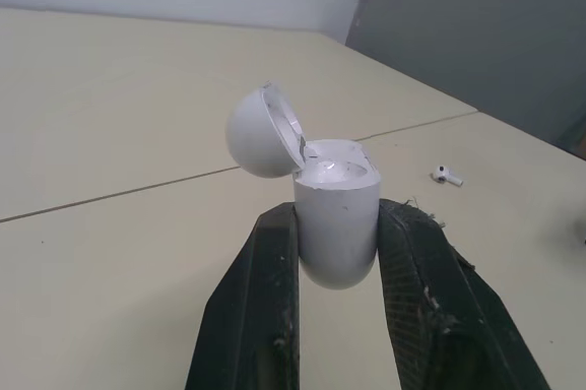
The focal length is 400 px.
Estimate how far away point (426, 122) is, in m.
0.549
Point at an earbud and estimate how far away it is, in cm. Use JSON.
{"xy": [442, 176], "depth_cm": 37.9}
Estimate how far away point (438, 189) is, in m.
0.372
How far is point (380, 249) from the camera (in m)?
0.088
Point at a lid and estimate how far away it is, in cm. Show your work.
Location: (266, 141)
Edge pixels: (245, 99), (283, 175)
Size in pixels = √((283 − 245)² + (175 − 99)²) = 85 px
Physical size ≈ 2.0 cm
Depth = focal length × physical size ÷ size in pixels = 400 × 2.0 ÷ 85 = 9.4 cm
